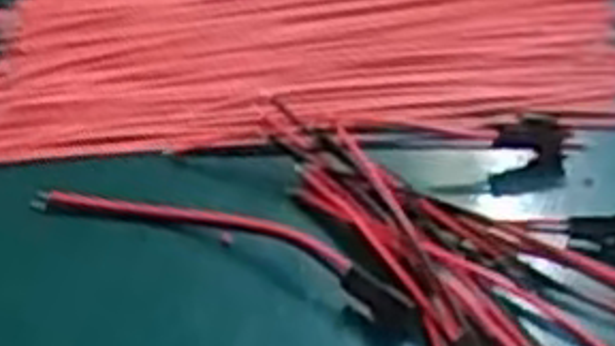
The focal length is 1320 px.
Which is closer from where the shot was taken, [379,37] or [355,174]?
[355,174]

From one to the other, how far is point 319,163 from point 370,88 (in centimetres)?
4.4

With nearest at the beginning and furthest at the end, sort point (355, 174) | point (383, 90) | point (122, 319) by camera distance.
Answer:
point (122, 319)
point (355, 174)
point (383, 90)

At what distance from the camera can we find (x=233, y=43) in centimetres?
37.2

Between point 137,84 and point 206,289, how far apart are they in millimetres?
81

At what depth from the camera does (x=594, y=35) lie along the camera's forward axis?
1.259 feet

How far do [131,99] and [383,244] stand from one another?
0.306ft

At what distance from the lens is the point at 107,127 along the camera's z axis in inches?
13.82

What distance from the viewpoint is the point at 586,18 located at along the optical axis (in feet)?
1.282

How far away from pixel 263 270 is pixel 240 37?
0.089m

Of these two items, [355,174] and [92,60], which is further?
[92,60]

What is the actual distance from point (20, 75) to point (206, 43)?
5.3cm

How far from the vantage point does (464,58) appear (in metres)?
0.374

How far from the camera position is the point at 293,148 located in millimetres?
339

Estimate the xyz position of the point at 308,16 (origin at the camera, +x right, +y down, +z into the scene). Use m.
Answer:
(0.000, -0.045, 0.383)

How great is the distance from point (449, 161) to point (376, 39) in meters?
0.049

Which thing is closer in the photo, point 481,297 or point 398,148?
point 481,297

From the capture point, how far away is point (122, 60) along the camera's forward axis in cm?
36.6

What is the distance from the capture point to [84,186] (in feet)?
1.098

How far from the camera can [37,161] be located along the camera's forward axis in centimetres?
33.8

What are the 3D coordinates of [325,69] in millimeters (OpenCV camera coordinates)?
(5, -29, 366)

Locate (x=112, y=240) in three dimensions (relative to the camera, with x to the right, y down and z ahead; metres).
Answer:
(-0.048, 0.016, 0.318)

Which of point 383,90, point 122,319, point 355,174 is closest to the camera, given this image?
point 122,319
